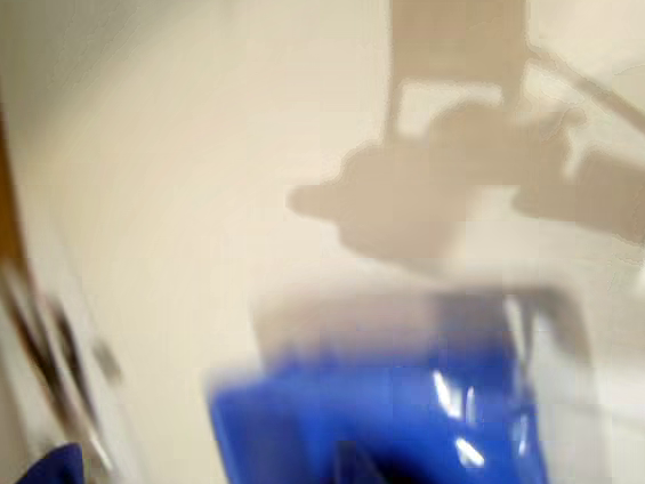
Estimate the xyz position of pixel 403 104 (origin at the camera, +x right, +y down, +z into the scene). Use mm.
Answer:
(39, -66, 192)

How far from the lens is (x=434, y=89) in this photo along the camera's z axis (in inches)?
7.22

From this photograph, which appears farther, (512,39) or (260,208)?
(260,208)

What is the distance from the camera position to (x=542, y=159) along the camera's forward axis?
0.547 ft

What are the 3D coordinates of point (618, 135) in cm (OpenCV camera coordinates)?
(11.2, -4.1, 15.2)

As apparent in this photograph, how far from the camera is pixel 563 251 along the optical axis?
0.170 metres

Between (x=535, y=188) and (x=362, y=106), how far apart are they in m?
0.091

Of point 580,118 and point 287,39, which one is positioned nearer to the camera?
point 580,118

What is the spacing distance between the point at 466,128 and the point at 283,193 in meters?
0.110

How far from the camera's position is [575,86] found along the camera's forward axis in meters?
0.155

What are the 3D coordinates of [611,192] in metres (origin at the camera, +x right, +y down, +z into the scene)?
(0.113, -0.019, 0.157)

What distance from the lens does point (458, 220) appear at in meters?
0.191

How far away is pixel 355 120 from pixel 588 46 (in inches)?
3.98

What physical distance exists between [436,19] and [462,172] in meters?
0.068

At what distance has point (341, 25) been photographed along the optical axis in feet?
0.654

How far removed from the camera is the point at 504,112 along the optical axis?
0.560 feet

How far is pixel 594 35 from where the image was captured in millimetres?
149

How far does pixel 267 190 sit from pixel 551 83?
0.157 metres

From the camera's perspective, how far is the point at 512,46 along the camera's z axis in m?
0.164

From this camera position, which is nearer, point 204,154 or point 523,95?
point 523,95

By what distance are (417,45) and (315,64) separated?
0.055m
